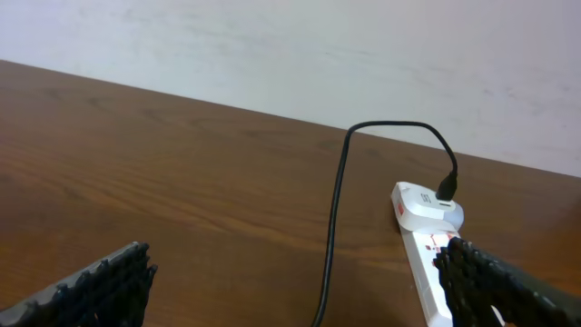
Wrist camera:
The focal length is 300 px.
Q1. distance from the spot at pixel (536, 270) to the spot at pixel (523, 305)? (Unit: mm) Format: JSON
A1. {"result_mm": 372}

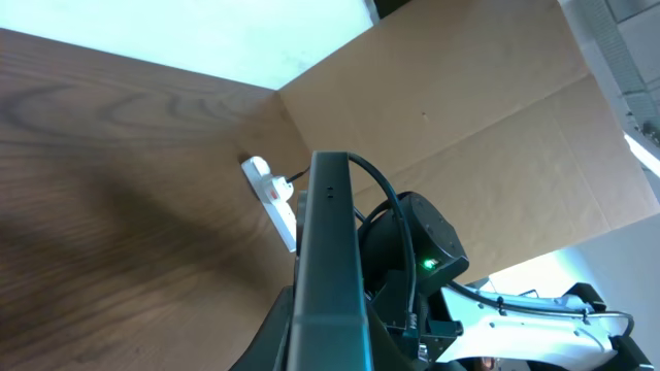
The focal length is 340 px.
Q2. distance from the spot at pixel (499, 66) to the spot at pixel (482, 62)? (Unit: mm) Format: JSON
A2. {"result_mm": 46}

